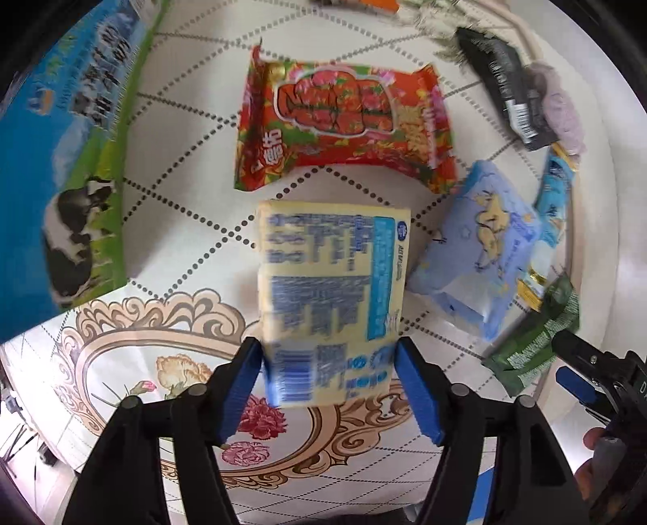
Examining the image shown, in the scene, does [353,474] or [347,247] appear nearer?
[347,247]

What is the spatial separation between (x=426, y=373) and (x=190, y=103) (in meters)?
0.17

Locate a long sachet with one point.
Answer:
(554, 210)

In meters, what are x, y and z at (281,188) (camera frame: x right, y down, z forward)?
(-0.022, -0.043, 0.116)

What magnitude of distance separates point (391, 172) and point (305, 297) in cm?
8.4

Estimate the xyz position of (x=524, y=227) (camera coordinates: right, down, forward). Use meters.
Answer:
(0.119, -0.028, 0.112)

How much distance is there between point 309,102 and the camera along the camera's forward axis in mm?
86

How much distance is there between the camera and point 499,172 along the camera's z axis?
107mm

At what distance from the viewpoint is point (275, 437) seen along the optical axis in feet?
0.49

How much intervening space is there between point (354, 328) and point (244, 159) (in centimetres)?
7.9

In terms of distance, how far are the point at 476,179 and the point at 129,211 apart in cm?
19.3

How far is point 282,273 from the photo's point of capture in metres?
0.08

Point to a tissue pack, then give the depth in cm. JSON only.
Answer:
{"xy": [481, 250], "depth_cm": 10.8}

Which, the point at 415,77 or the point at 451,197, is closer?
the point at 415,77

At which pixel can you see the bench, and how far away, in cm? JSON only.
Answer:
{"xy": [182, 170], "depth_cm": 10.6}

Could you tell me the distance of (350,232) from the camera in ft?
0.27

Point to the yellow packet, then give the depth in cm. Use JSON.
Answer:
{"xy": [330, 283], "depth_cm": 8.6}

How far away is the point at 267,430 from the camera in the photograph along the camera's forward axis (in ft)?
0.48

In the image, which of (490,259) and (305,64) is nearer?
(305,64)

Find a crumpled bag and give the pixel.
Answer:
(534, 343)

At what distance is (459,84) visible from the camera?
114 millimetres

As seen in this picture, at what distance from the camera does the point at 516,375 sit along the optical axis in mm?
147

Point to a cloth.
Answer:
[562,113]
